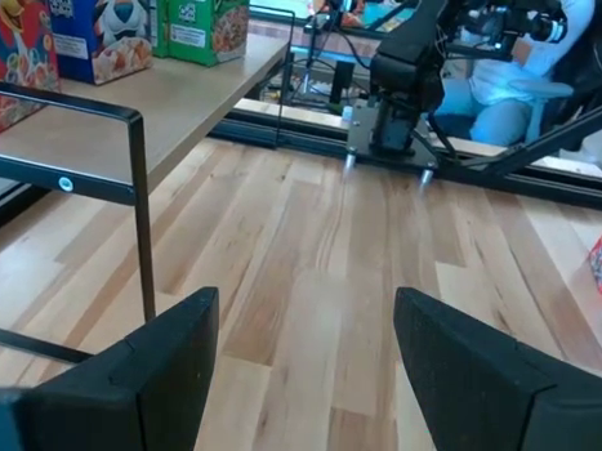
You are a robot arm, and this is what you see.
Along the tool axis, the blue cereal box near (101, 27) sits beyond the tool tip by 21.5 cm.
The gap from the gripper tips to the green cereal box near (208, 21) is around 31.8 cm.
The TCP must translate sideways to align with the blue cereal box near (101, 27), by 12.9 cm left.
